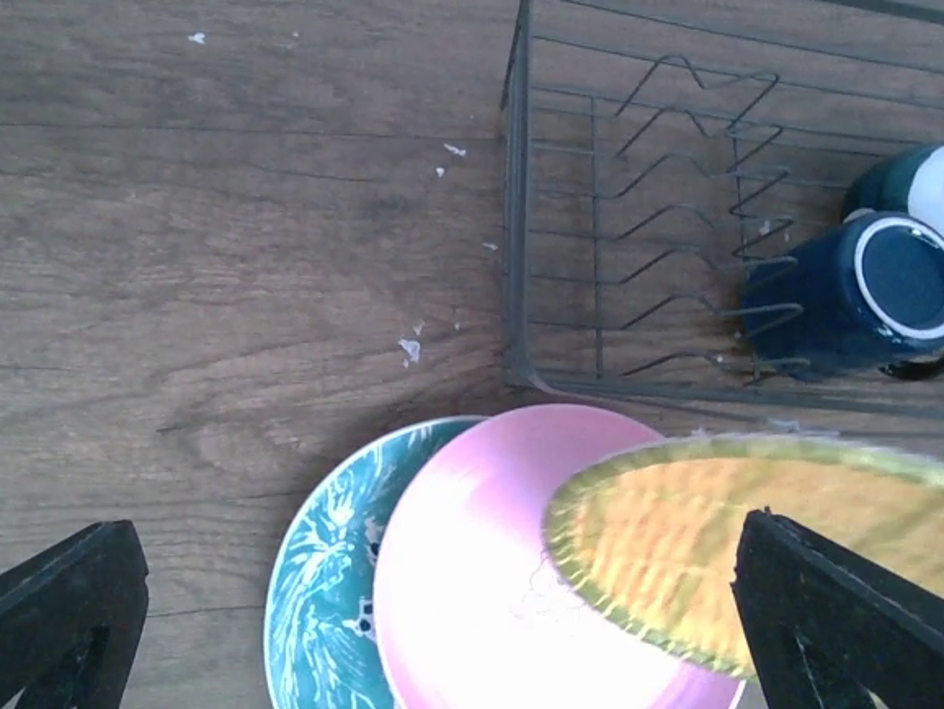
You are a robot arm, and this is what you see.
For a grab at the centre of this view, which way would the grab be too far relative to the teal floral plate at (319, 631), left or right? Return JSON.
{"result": "right"}
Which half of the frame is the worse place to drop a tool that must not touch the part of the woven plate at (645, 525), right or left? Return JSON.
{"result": "right"}
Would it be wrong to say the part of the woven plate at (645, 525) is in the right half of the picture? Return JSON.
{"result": "no"}
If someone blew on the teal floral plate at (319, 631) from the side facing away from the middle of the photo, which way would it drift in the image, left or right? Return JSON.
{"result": "right"}
